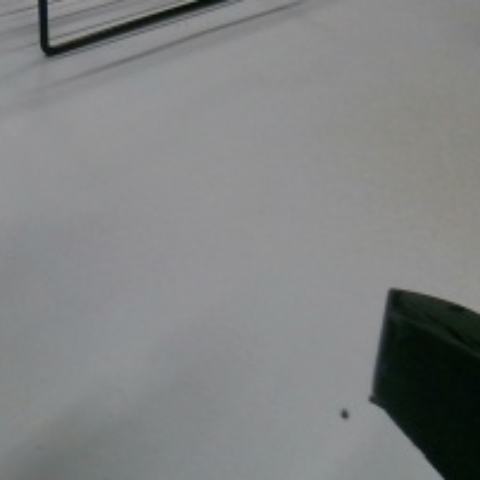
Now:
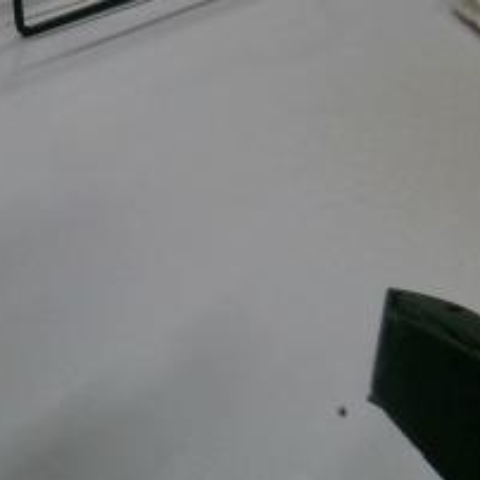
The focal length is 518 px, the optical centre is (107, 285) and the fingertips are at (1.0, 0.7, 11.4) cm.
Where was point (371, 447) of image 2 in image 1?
[374, 450]
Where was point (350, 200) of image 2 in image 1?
[358, 209]
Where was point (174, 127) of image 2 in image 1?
[191, 141]
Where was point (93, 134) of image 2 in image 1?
[116, 147]
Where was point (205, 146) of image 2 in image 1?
[220, 159]
